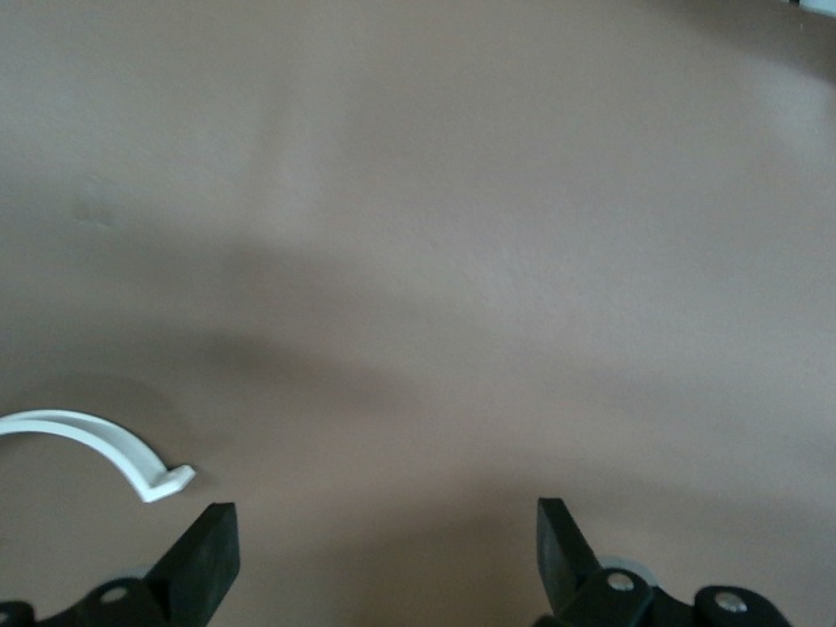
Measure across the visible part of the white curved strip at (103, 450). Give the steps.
True size ≈ 12.1 cm
Endpoints: (19, 412), (185, 488)
Size in the image = √((185 - 19)² + (488 - 412)²) = 183 px
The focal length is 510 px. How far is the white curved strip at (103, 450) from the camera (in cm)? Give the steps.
Distance from the camera = focal length × true size / size in the image = 510 × 12.1 / 183 = 33.7 cm
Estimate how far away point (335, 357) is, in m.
0.361
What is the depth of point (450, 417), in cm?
37.6
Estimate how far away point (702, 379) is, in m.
0.396
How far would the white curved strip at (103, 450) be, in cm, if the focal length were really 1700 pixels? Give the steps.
Distance from the camera = focal length × true size / size in the image = 1700 × 12.1 / 183 = 112.4 cm
